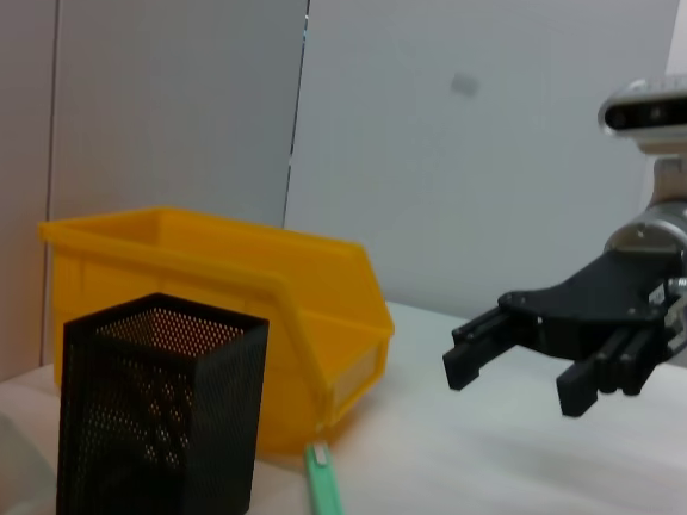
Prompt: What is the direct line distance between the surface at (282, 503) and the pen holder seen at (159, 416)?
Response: 12.2 cm.

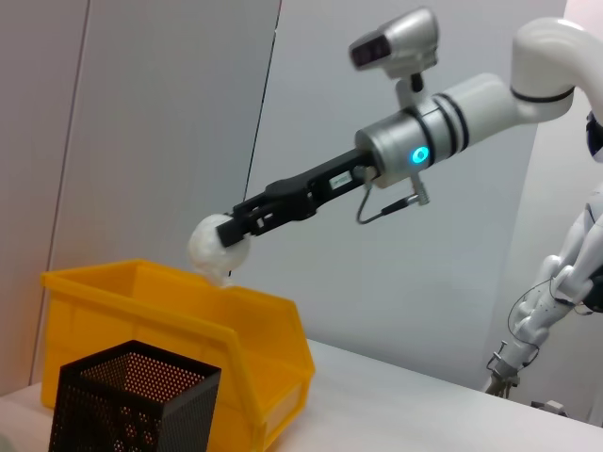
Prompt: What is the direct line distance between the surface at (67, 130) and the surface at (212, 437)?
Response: 29.6 cm.

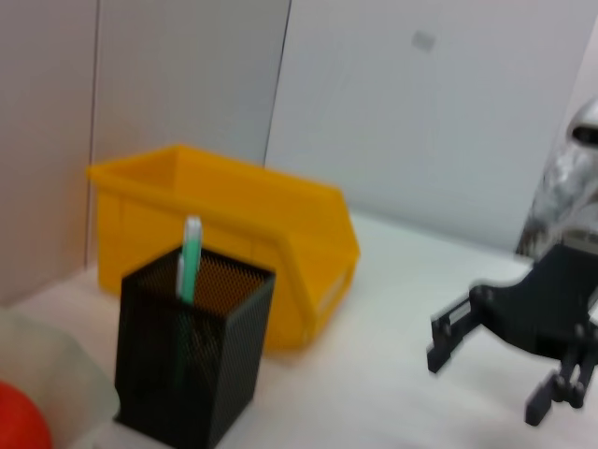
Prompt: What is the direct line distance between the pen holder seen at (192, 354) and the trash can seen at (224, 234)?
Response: 13.4 cm.

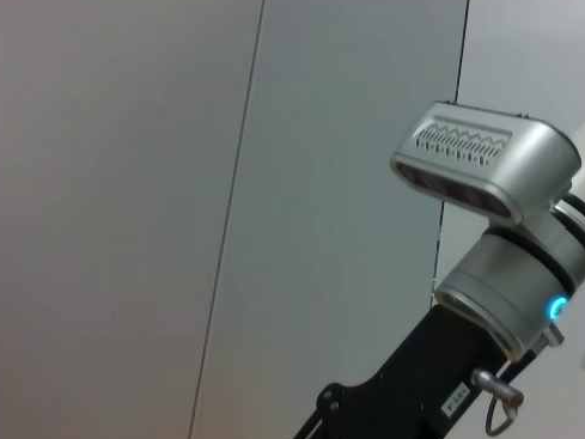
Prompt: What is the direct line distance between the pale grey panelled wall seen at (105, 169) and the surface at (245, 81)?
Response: 17.0 cm.

